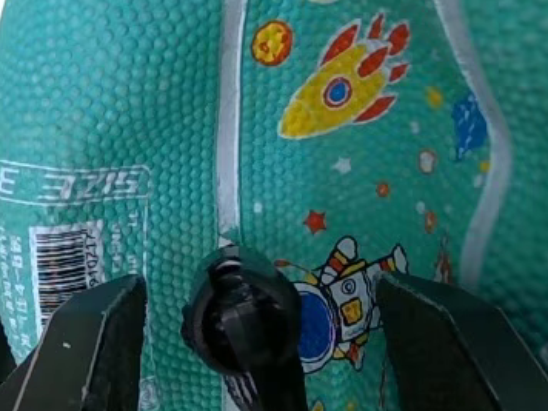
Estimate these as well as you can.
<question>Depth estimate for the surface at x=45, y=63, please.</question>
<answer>10.0 cm.</answer>
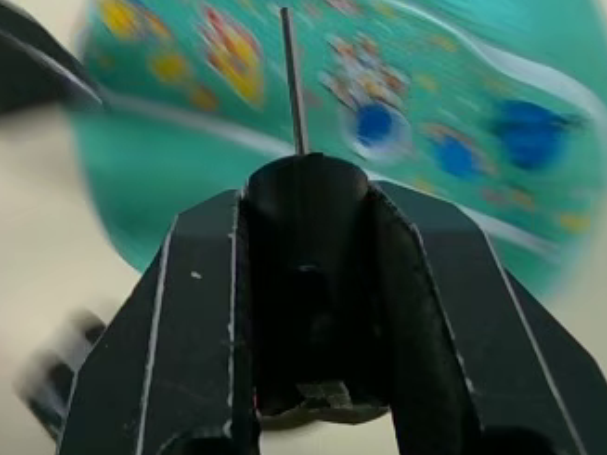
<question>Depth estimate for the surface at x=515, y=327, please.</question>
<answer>7.0 cm.</answer>
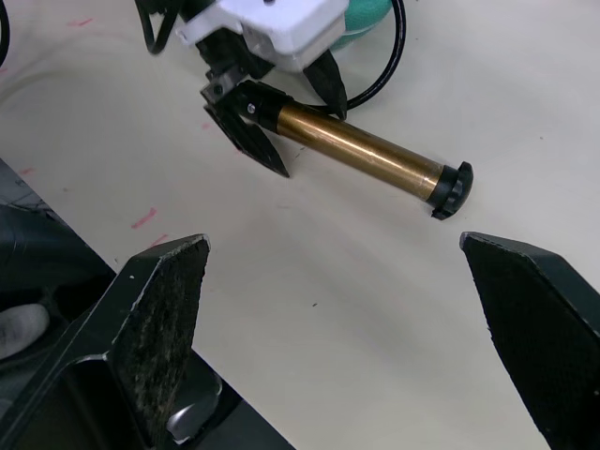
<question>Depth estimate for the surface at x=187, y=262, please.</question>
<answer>8.6 cm.</answer>
